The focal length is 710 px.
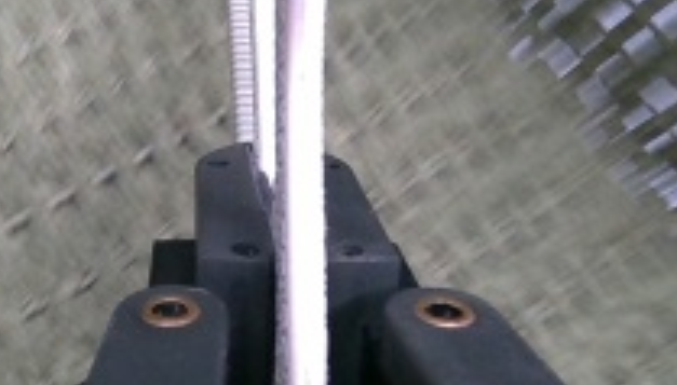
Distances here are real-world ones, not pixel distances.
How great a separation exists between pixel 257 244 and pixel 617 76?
6.65 inches

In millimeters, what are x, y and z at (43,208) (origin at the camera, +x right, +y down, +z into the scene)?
(-80, 4, 182)

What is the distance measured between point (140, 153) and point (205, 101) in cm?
2.6

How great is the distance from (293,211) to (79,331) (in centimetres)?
11.8

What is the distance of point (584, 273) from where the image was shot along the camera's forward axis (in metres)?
0.220

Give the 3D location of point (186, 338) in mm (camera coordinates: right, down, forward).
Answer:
(-16, 15, 72)

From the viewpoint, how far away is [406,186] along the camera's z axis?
0.703ft

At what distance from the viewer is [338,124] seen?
21.6 centimetres

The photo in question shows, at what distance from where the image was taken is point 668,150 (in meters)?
0.226

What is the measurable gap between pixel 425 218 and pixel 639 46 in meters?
0.077

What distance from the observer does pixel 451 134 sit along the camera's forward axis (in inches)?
8.86

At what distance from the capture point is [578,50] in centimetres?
23.2

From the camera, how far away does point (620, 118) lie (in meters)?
0.233

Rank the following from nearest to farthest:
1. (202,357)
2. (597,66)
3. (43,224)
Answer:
(202,357) < (43,224) < (597,66)

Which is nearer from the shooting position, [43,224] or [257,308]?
[257,308]

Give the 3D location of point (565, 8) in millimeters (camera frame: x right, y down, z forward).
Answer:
(67, -56, 228)

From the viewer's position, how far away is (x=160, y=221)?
0.624 ft

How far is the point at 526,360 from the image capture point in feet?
0.241

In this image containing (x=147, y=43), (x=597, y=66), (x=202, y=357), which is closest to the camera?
(x=202, y=357)

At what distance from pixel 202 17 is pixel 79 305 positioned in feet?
0.320

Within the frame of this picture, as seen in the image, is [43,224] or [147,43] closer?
[43,224]

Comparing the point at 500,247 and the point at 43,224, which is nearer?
the point at 43,224

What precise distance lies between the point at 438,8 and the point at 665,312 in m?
0.116
